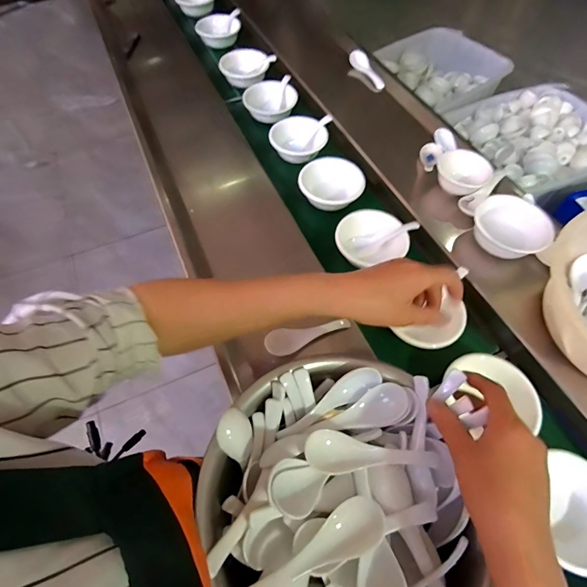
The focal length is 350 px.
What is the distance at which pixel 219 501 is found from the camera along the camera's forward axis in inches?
11.99

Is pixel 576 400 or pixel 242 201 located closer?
pixel 576 400

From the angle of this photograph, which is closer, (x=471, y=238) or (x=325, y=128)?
(x=471, y=238)

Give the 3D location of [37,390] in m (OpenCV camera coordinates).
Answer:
(-0.165, 0.062, 0.224)

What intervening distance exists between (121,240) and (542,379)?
1.694 metres

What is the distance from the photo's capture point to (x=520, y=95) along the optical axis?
157.7 cm

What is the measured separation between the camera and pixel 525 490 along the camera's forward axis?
230 millimetres

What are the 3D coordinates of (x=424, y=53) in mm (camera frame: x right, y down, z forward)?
(685, -1253, 1816)

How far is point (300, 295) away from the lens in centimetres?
31.1

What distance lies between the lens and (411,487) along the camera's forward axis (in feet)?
0.975

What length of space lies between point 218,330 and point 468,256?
0.451 meters

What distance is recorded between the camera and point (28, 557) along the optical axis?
160 mm

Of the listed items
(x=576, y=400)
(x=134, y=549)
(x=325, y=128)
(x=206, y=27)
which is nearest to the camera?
(x=134, y=549)

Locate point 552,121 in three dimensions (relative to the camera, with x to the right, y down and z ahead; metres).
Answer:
(1.085, -0.722, 1.458)

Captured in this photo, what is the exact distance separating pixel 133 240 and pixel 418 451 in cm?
167.8

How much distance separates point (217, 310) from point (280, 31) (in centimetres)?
148.1

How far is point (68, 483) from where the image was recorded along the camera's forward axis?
18.9cm

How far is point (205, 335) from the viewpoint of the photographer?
0.336 metres

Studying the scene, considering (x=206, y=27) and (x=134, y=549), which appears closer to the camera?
(x=134, y=549)

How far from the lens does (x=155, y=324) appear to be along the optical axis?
31.8 cm

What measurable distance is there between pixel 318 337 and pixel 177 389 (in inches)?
43.35

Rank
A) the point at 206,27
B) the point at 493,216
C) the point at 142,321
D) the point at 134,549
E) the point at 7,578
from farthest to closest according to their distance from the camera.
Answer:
the point at 206,27 → the point at 493,216 → the point at 142,321 → the point at 134,549 → the point at 7,578

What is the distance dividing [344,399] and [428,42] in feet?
6.942
